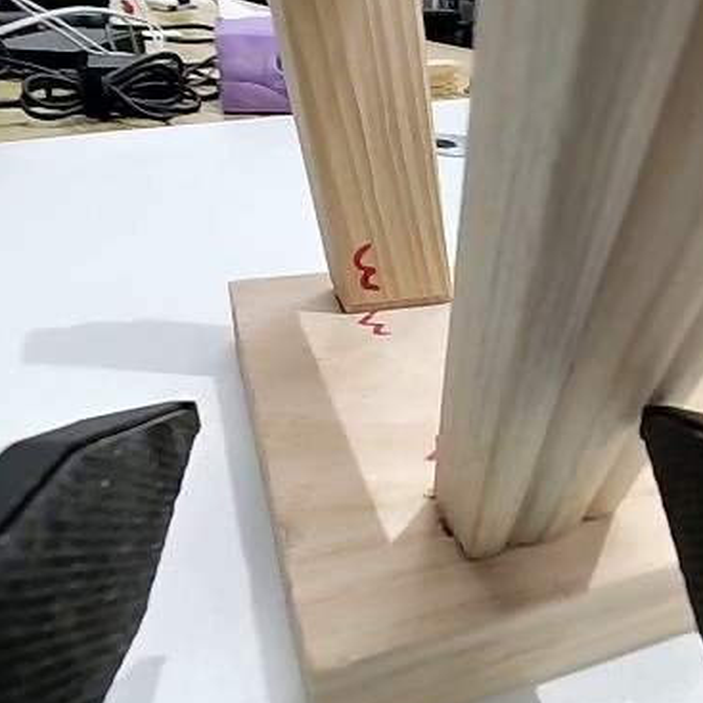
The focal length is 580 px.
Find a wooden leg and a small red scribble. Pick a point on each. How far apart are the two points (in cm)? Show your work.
Wooden leg: at (349, 23), depth ≈ 15.3 cm
Small red scribble: at (366, 269), depth ≈ 18.9 cm
Offset in the image plane ≈ 5.6 cm
Depth offset = 18.9 - 15.3 = 3.6 cm
Distance = sqrt(offset in the image plane^2 + depth offset^2) = sqrt(5.6^2 + 3.6^2) = 6.7 cm
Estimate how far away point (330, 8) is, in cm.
15.1
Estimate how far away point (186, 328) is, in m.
0.218
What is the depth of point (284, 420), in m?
0.144
